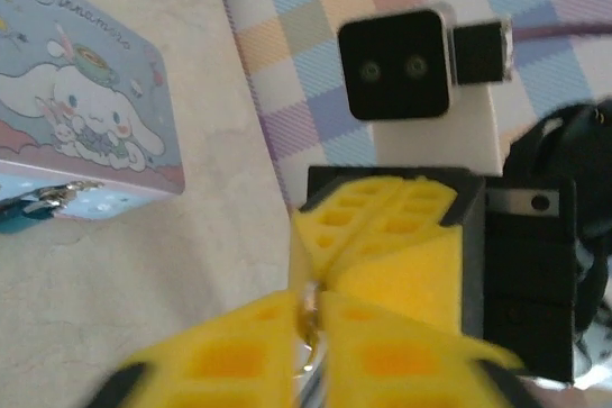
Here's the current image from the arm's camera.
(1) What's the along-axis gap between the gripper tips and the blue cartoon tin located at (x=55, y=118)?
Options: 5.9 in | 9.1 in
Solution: 5.9 in
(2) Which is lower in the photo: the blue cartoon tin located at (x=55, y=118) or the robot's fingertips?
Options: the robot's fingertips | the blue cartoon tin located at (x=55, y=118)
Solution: the robot's fingertips
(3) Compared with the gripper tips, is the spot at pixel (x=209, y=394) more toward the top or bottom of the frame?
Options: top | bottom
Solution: bottom
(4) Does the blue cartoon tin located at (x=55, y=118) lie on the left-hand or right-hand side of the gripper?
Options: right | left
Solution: left
